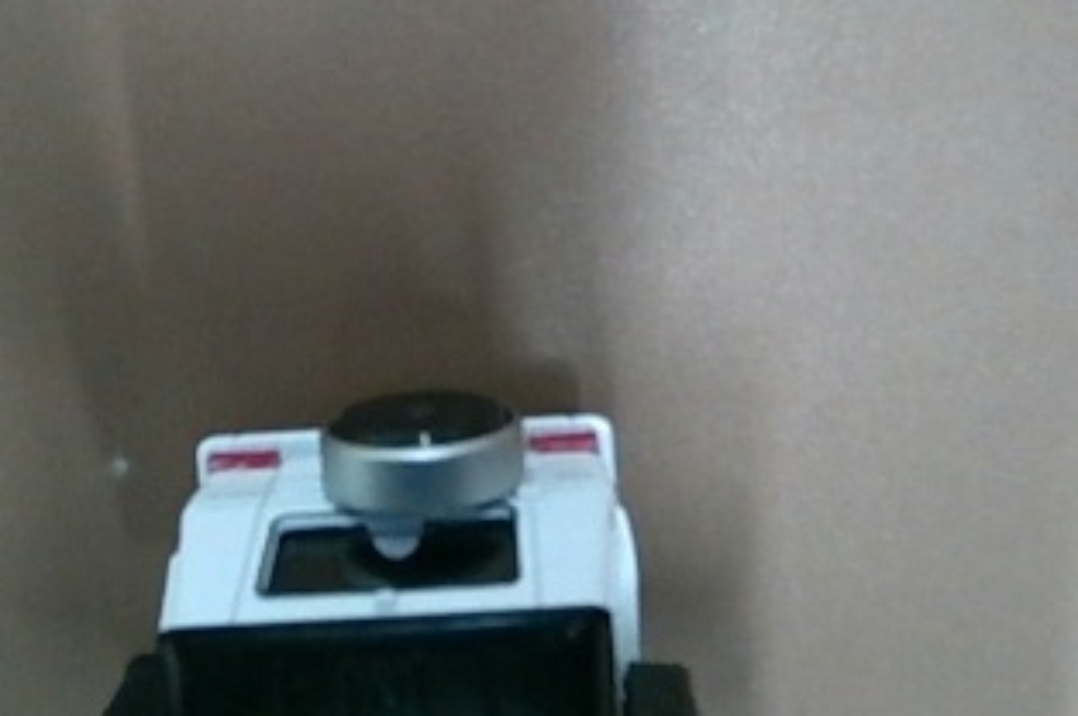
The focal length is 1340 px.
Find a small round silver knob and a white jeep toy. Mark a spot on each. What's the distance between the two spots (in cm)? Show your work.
Small round silver knob: pixel (418, 449), depth ≈ 14.4 cm
White jeep toy: pixel (397, 607), depth ≈ 13.6 cm
Offset in the image plane ≈ 1.5 cm
Depth offset = 14.4 − 13.6 = 0.8 cm
Straight-line distance = √(offset in the image plane² + depth offset²) = √(1.5² + 0.8²) = 1.7 cm
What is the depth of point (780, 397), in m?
0.173
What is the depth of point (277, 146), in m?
0.163
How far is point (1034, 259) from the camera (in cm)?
17.1
